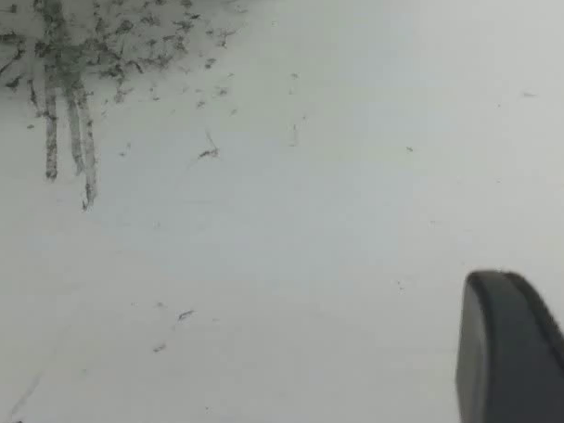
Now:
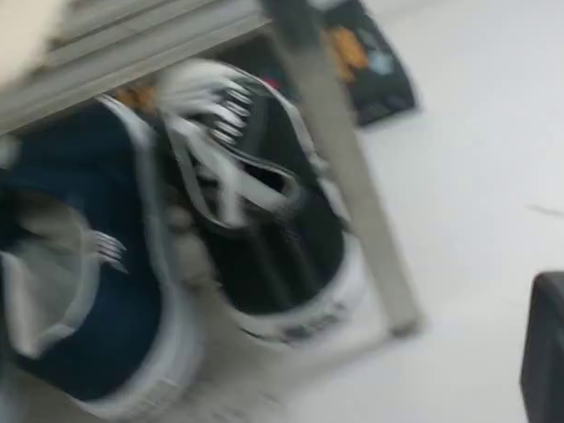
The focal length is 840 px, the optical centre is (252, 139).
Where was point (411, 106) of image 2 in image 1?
out of view
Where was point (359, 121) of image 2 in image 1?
out of view
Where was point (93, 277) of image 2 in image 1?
out of view
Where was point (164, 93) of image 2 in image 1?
out of view
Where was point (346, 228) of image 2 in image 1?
out of view
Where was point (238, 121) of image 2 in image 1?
out of view
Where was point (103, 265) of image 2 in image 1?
out of view
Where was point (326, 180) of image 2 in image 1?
out of view
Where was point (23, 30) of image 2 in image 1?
out of view
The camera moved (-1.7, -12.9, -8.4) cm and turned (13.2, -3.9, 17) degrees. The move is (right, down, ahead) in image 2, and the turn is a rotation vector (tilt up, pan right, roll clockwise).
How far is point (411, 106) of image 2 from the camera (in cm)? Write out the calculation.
Same point in image 1: out of view, so can't triangulate
Depth ≈ 67.2 cm
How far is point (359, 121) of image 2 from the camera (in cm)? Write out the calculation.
Same point in image 1: out of view, so can't triangulate
Depth ≈ 67.8 cm
